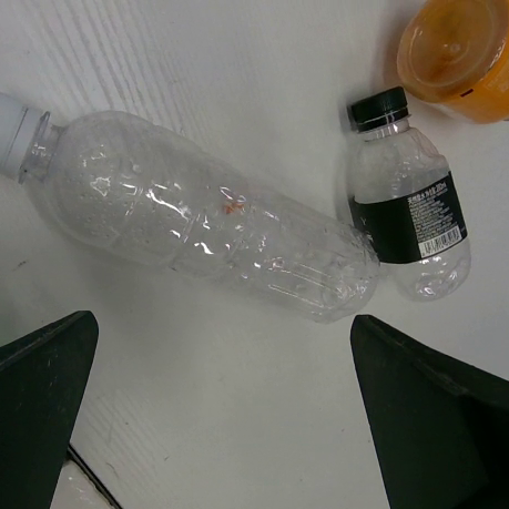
If the camera pans right, does the orange bottle at pixel <471, 58> leave the frame earlier or later than whatever is at the centre right now? -> later
In normalised coordinates running from -1 at the left edge to +1 at the right edge, is the orange bottle at pixel <471, 58>'s horizontal coordinate positive or negative? -> positive
